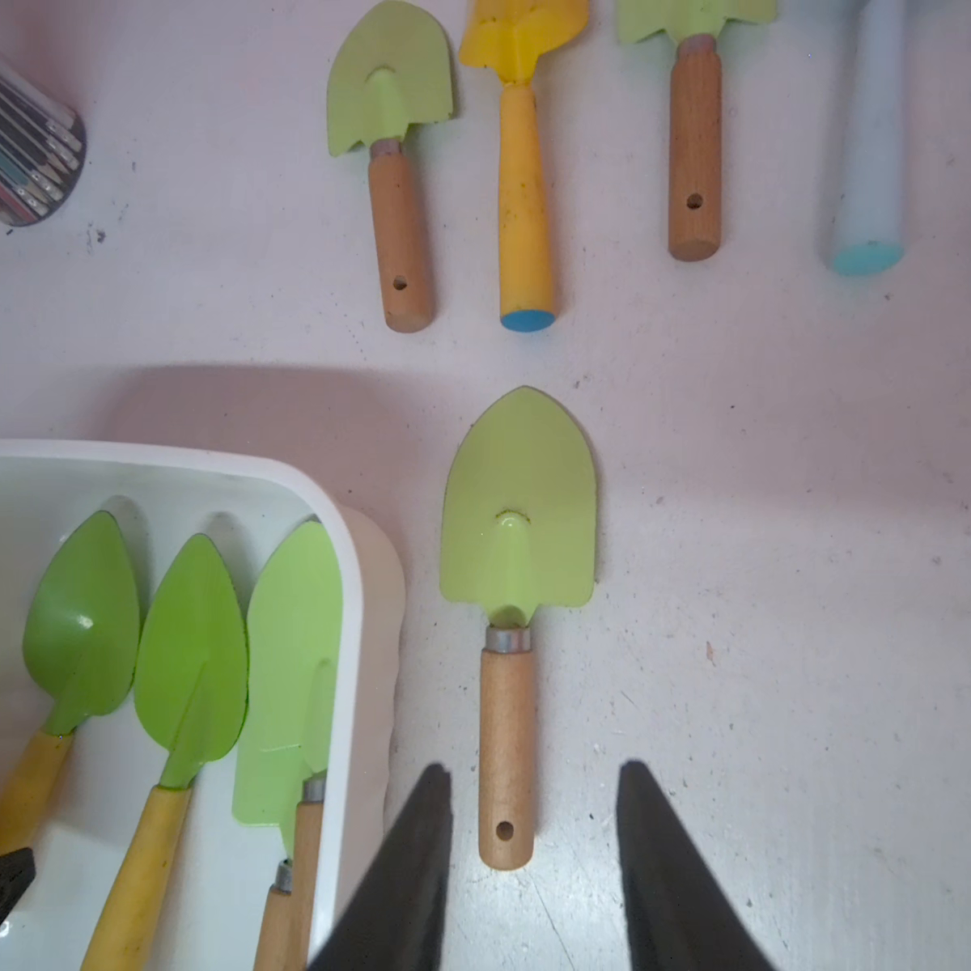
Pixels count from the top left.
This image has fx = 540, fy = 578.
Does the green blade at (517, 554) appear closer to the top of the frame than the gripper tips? yes
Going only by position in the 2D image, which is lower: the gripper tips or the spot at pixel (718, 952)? the spot at pixel (718, 952)
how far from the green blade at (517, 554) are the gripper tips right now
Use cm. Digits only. 14.2
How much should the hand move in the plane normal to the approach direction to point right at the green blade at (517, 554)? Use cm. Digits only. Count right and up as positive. (-0.8, -4.2)
